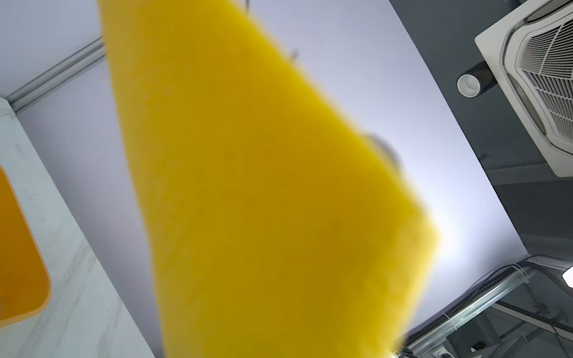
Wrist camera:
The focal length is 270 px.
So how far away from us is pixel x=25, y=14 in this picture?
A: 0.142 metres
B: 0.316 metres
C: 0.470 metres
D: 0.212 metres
C
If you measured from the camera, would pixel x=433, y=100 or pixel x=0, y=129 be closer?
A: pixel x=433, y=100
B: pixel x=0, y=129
B
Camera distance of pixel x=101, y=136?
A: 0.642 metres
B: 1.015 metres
A
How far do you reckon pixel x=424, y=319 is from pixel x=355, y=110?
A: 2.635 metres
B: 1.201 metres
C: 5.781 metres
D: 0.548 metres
D
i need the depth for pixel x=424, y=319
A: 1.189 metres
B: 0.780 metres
B
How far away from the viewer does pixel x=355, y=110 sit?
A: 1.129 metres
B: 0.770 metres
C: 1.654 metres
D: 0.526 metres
B
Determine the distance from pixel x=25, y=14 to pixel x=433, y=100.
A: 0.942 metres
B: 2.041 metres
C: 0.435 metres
A
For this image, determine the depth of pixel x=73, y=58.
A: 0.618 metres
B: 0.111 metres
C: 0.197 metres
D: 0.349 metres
A
